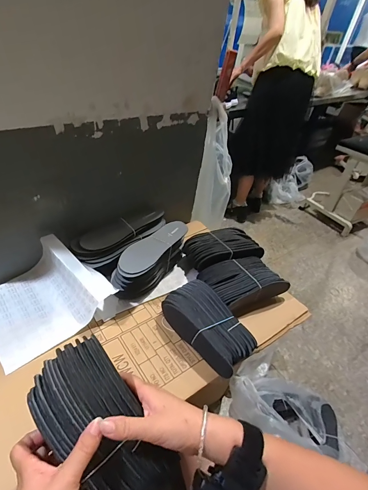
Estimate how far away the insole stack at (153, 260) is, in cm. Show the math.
Opposite edges: (116, 295), (186, 225)
True span ≈ 25.1 cm
Span in the image = √((186 - 116)² + (295 - 225)²) = 99 px
Focal length ≈ 280 px
Distance = focal length × true span / span in the image = 280 × 25.1 / 99 = 71.0 cm
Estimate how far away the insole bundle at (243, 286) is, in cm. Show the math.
Opposite edges: (197, 276), (290, 286)
True span ≈ 23.2 cm
Span in the image = √((290 - 197)² + (286 - 276)²) = 94 px
Distance = focal length × true span / span in the image = 280 × 23.2 / 94 = 69.1 cm
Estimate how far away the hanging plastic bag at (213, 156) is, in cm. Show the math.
Opposite edges: (225, 111), (207, 227)
True span ≈ 40.9 cm
Span in the image = √((225 - 207)² + (227 - 111)²) = 117 px
Distance = focal length × true span / span in the image = 280 × 40.9 / 117 = 97.9 cm
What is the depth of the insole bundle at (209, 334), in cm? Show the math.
Opposite edges: (173, 290), (243, 360)
True span ≈ 20.6 cm
Span in the image = √((243 - 173)² + (360 - 290)²) = 99 px
Distance = focal length × true span / span in the image = 280 × 20.6 / 99 = 58.3 cm
